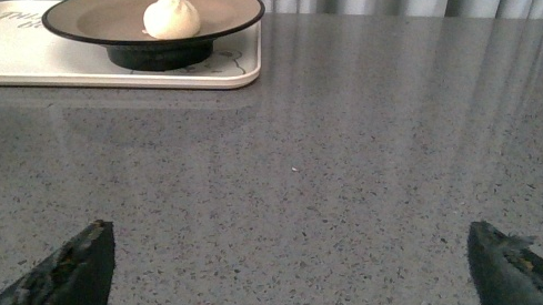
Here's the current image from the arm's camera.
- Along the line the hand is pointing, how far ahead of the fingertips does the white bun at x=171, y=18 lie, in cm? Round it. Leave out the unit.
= 37
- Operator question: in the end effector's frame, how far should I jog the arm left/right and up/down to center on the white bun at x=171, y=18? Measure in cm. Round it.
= 8 left, then 5 down
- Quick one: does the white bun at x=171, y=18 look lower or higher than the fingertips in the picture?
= higher
